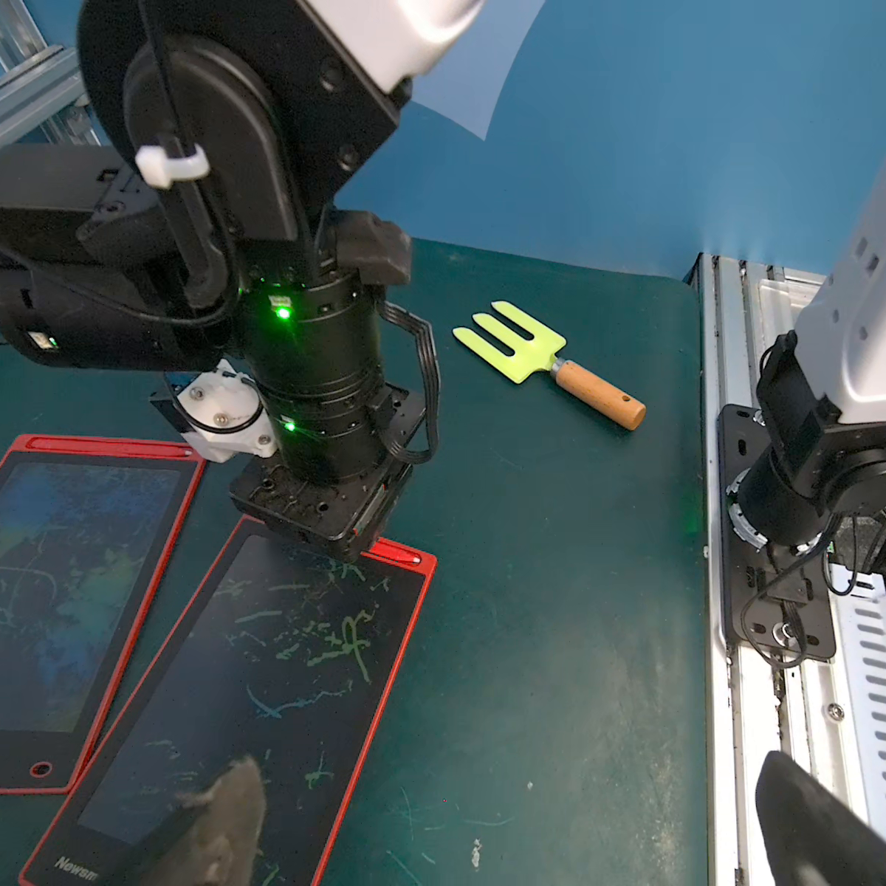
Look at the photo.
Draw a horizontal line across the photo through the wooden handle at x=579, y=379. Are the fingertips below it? yep
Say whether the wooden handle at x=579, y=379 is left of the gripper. nope
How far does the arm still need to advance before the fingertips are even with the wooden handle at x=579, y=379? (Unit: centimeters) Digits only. 34
